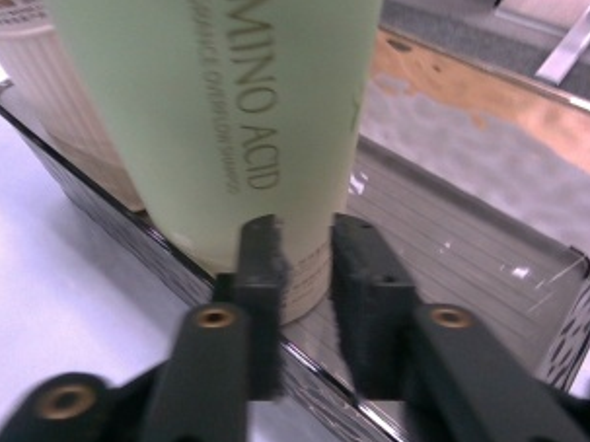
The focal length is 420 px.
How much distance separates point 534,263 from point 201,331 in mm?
207

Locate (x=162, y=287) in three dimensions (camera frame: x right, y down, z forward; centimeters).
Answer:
(-6.9, 3.5, 21.5)

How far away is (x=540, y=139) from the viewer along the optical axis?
0.20m

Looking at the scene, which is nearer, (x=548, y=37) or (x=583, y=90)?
(x=583, y=90)

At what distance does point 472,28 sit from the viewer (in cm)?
144.1

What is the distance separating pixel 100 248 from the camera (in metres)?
0.23

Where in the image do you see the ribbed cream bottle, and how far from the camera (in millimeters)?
(41, 100), 166 millimeters

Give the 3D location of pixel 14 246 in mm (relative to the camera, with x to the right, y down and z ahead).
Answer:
(-160, 14, 229)

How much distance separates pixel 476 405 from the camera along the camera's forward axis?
0.06m

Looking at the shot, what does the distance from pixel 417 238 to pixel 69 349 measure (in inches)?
7.36

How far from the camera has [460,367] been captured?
6.2cm

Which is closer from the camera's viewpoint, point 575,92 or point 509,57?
point 575,92

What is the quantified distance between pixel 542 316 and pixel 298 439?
0.425 ft

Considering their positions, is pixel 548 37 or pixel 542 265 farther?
pixel 548 37

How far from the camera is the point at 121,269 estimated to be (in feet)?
0.73

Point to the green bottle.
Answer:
[224, 110]

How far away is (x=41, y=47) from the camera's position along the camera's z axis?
146mm

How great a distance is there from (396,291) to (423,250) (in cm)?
15.8

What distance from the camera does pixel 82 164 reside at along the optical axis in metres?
0.20
